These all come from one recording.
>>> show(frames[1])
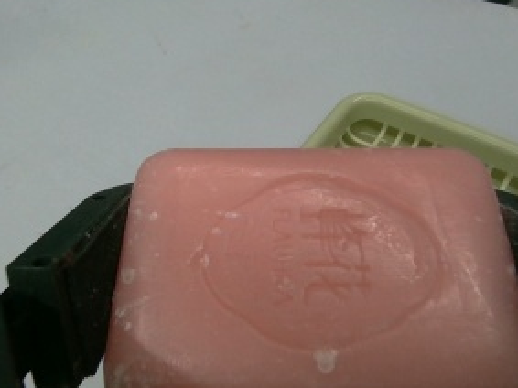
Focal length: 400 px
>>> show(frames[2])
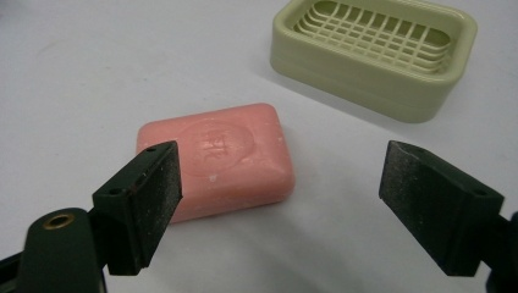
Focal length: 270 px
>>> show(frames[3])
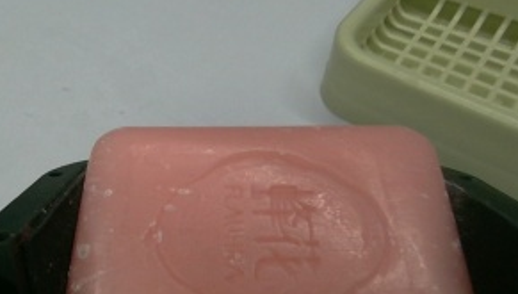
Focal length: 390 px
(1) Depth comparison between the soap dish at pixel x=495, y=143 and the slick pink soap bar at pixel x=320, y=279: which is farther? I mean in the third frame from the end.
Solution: the soap dish
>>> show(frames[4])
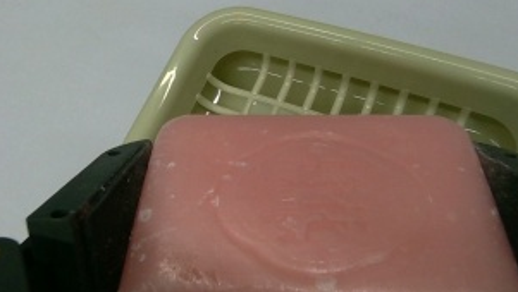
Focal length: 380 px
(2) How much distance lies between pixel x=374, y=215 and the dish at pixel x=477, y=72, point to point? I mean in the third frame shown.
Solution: 13.2 cm
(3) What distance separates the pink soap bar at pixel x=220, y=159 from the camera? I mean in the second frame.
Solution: 12.7 cm
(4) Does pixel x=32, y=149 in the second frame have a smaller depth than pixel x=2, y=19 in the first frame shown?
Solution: yes
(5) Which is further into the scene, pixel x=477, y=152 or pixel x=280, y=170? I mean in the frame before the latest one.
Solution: pixel x=477, y=152
